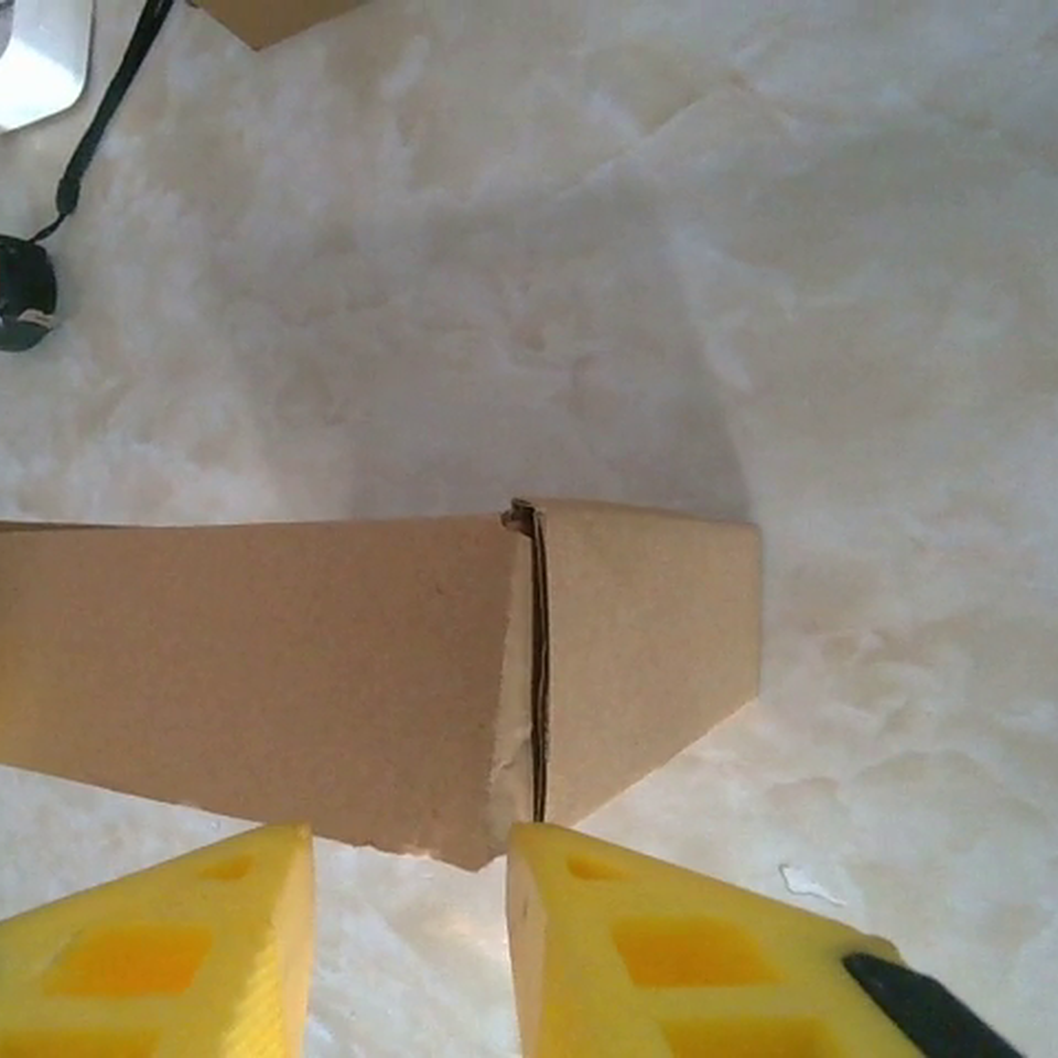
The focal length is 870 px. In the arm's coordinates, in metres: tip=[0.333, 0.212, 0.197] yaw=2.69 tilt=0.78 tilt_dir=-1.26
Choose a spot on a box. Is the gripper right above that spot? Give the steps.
Box: at (417, 684)
Going straight down, the gripper lands at: (596, 783)
Offset right in the image ≈ -0.017 m
Offset up in the image ≈ 0.017 m
Image right, in the arm's axes = (cos(yaw), sin(yaw)) = (cos(2.69), sin(2.69)) = (-0.900, 0.436)
Image up, in the arm's axes = (-sin(yaw), cos(yaw)) = (-0.436, -0.900)
Move = offset right × image right + offset up × image up = -0.017 × (-0.900, 0.436) + 0.017 × (-0.436, -0.900) = (0.008, -0.023) m
New position = tip + move = (0.333, 0.212) + (0.008, -0.023) = (0.341, 0.189) m
Distance to move = √(0.008² + (-0.023)²) = 0.024 m
Lined up (within 0.02 m)? 0.024 ≥ 0.02, so no
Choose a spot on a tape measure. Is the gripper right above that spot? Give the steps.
Tape measure: at (1, 285)
Going straight down, the gripper lands at: (596, 783)
Offset right in the image ≈ -0.332 m
Offset up in the image ≈ 0.182 m
Image right, in the arm's axes = (cos(yaw), sin(yaw)) = (cos(2.69), sin(2.69)) = (-0.900, 0.436)
Image up, in the arm's axes = (-sin(yaw), cos(yaw)) = (-0.436, -0.900)
Move = offset right × image right + offset up × image up = -0.332 × (-0.900, 0.436) + 0.182 × (-0.436, -0.900) = (0.219, -0.309) m
New position = tip + move = (0.333, 0.212) + (0.219, -0.309) = (0.552, -0.097) m
Distance to move = √(0.219² + (-0.309)²) = 0.379 m
Lined up (within 0.02 m)? 0.379 ≥ 0.02, so no
